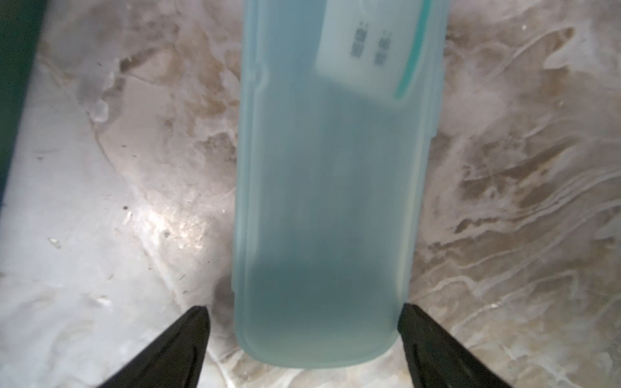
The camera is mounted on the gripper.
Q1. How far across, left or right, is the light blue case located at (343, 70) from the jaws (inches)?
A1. right 0.6

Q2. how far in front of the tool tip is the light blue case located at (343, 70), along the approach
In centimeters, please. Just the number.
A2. 4.3

